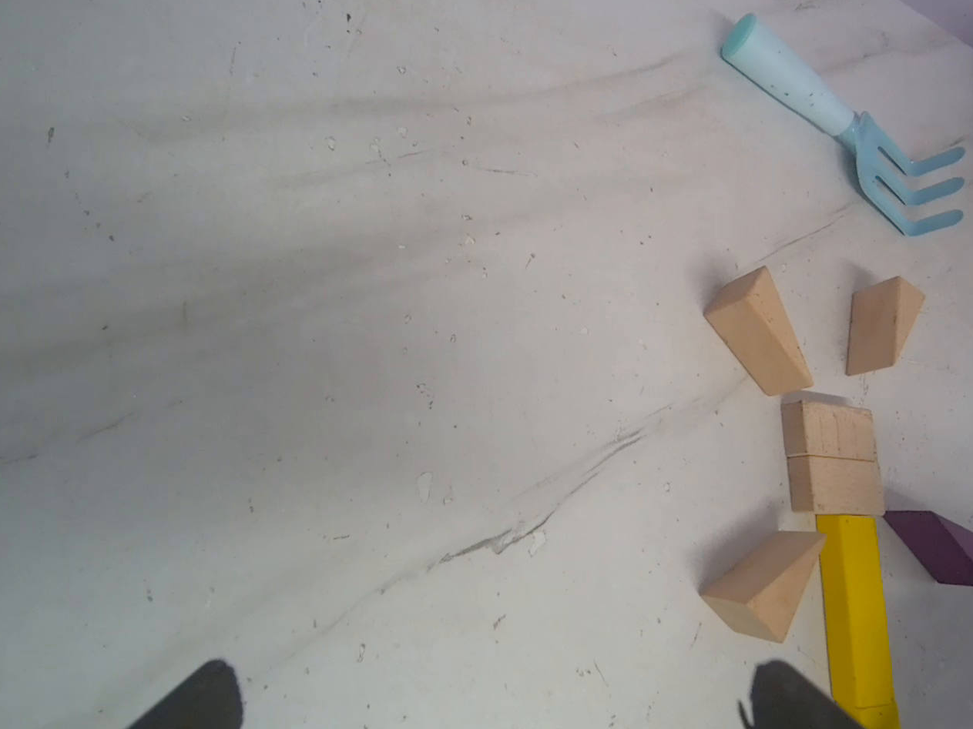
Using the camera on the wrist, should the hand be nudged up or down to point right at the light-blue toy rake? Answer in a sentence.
Head up to aim at the light-blue toy rake.
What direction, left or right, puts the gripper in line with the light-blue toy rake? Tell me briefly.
The light-blue toy rake? right.
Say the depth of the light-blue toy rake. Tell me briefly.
12.9 in from the camera.
